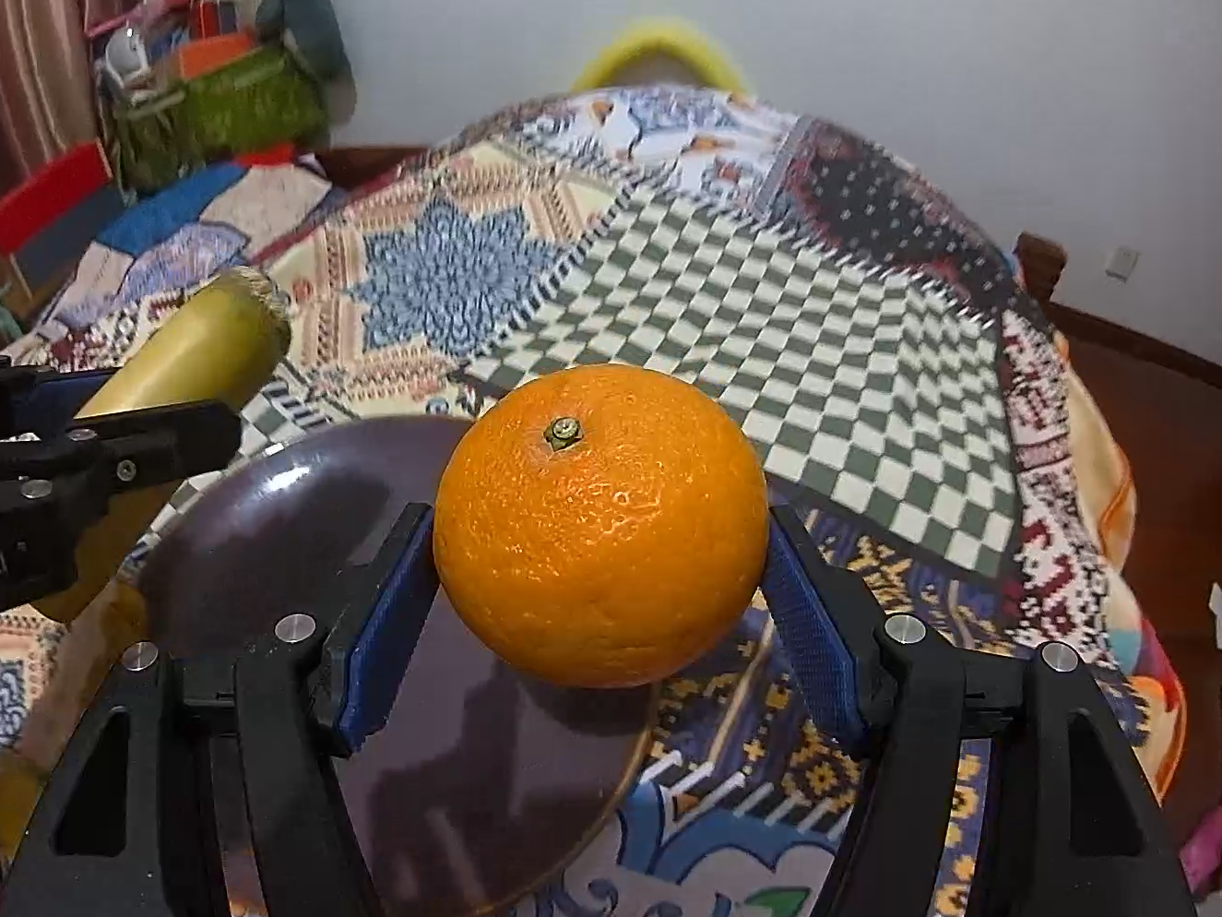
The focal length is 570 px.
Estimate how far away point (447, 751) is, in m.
0.135
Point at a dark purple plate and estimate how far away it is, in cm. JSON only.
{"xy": [491, 773], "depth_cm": 12.7}
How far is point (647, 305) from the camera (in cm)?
30.6
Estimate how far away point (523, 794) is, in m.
0.120
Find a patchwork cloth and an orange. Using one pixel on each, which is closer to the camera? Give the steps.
Patchwork cloth: at (865, 394), depth ≈ 24.5 cm
Orange: at (599, 531), depth ≈ 8.5 cm
Depths: 8.5 < 24.5
Closer: orange
